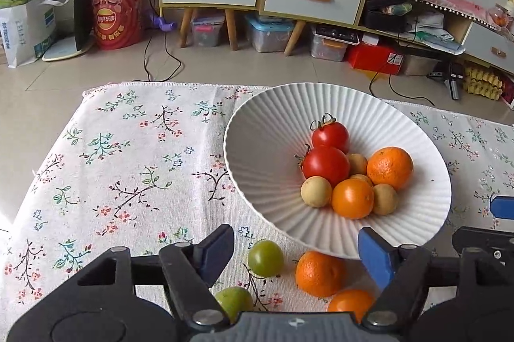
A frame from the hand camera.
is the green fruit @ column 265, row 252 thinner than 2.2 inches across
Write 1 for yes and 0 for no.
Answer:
1
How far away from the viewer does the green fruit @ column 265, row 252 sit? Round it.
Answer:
0.20 metres
